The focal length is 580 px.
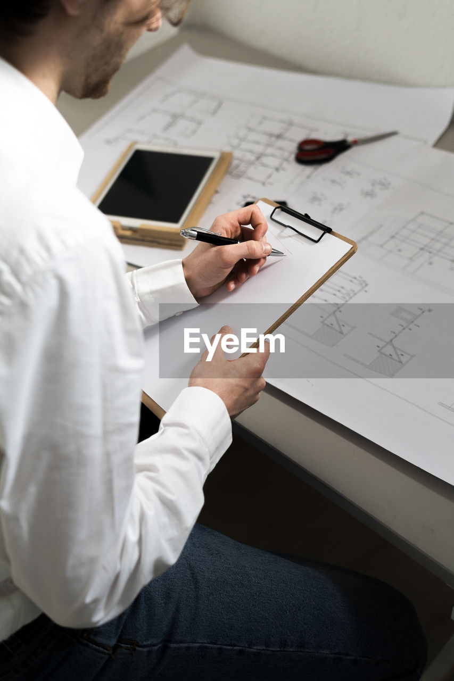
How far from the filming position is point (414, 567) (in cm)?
115

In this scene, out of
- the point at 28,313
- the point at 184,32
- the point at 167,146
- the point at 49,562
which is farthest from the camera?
the point at 184,32

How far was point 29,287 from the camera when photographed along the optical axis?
0.39 meters

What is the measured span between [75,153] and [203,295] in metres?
0.25

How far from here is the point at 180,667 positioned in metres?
0.64

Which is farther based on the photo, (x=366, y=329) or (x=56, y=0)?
(x=366, y=329)

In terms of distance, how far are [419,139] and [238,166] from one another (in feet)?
1.06

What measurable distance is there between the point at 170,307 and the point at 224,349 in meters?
0.12

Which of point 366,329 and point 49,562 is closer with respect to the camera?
point 49,562

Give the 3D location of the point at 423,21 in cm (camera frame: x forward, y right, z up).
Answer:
(106, 36, 58)

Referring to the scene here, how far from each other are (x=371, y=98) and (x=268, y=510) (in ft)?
2.85

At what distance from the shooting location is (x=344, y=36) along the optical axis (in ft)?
3.89

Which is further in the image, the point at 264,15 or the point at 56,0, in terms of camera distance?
the point at 264,15

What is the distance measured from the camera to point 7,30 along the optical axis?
0.44m

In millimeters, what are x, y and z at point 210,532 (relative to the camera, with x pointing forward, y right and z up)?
(765, -22, -252)

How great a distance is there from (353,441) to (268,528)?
24.5 inches

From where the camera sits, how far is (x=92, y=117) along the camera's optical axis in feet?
3.98

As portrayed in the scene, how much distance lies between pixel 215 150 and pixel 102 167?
21 centimetres

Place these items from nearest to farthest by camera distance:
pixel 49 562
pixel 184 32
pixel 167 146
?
pixel 49 562, pixel 167 146, pixel 184 32

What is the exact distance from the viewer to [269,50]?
1.33 meters

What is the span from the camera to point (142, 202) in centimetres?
96

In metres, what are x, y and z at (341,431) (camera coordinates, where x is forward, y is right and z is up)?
(0.67, 0.13, -0.10)

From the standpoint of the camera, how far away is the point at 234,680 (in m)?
0.66
